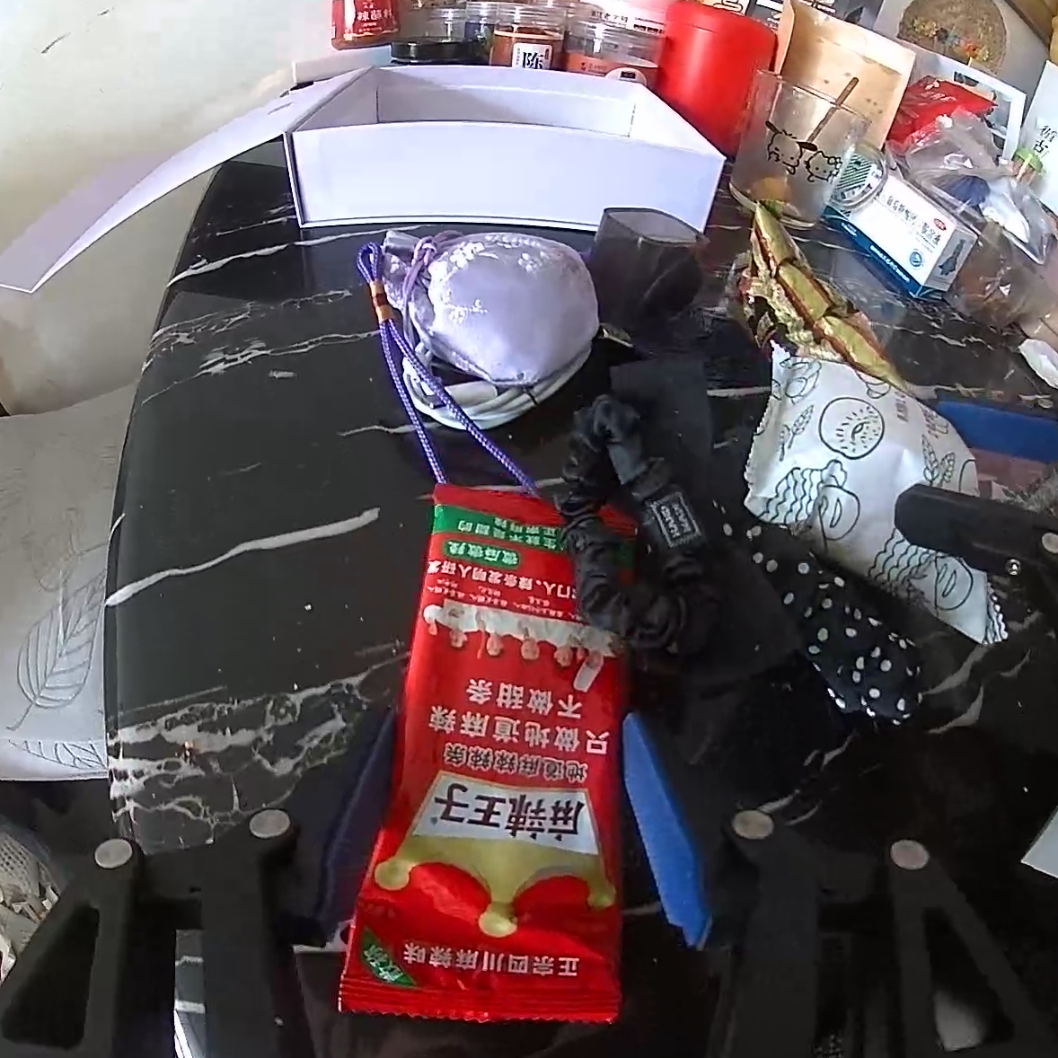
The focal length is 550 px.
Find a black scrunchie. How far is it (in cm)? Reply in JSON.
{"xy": [662, 614], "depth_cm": 12.2}
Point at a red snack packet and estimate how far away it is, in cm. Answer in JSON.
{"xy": [487, 910], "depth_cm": 9.9}
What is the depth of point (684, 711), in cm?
13.9
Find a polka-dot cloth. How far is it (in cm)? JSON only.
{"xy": [867, 663], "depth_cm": 12.5}
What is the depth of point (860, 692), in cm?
12.7
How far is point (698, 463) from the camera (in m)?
0.137
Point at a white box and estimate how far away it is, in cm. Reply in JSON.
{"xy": [387, 144], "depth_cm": 21.2}
